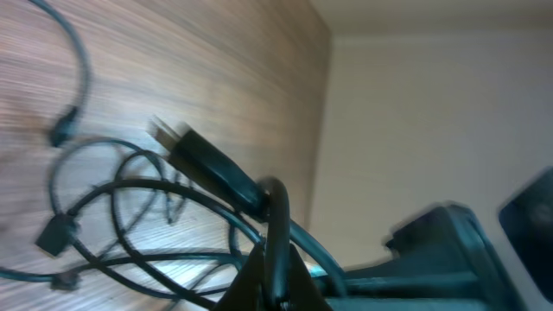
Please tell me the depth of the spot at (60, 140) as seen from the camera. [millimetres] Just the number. 270
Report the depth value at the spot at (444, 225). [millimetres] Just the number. 144
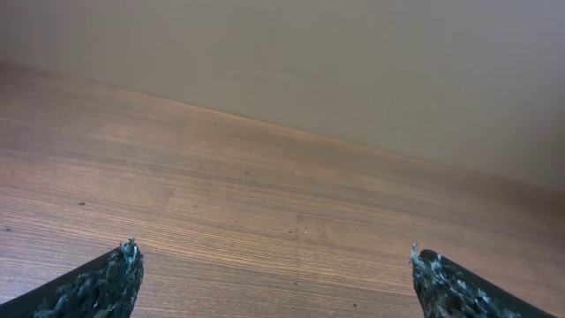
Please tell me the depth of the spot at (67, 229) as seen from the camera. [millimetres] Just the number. 276
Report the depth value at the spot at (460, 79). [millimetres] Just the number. 585
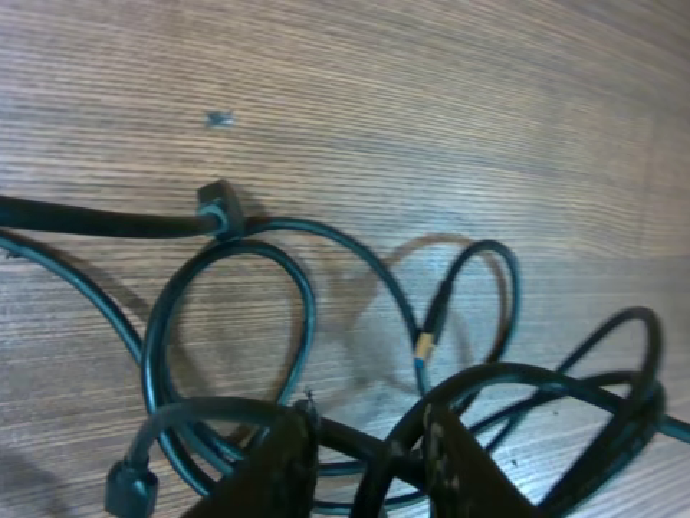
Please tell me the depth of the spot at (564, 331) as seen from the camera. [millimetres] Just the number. 292
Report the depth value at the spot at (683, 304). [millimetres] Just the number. 349
